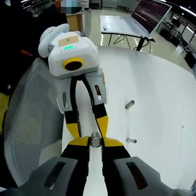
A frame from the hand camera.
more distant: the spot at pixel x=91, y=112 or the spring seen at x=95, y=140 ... the spot at pixel x=91, y=112
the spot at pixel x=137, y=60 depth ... 41.6 cm
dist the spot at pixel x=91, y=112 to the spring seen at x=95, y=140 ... 18.5 cm
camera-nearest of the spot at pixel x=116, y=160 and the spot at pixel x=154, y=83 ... the spot at pixel x=116, y=160
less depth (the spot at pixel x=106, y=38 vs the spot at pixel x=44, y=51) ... the spot at pixel x=44, y=51
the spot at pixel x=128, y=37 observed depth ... 200.1 cm
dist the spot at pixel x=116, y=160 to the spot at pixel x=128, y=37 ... 283.8 cm
